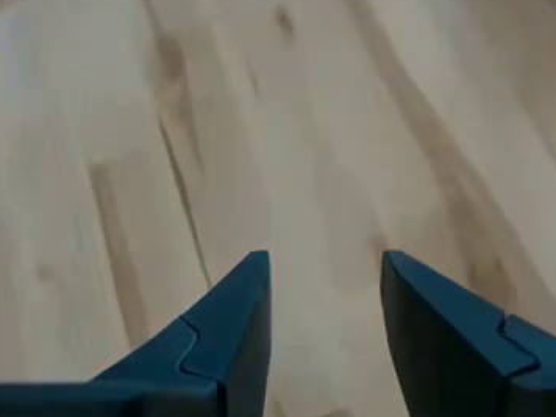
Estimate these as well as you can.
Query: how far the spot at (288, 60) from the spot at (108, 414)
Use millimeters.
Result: Around 260mm
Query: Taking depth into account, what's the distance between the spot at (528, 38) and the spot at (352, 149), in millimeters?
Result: Around 110mm
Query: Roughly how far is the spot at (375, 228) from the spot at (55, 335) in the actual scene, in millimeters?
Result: Around 164mm
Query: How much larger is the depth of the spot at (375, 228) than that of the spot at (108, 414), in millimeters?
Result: Around 210mm
